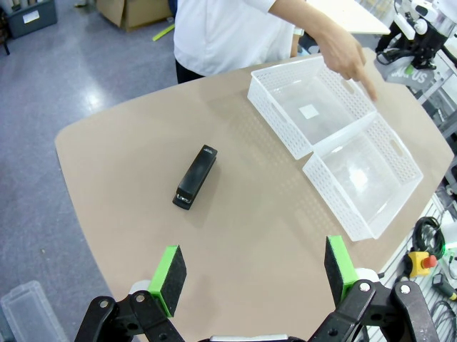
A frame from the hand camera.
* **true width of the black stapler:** 3 centimeters
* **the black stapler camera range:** 42 centimeters
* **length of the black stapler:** 12 centimeters
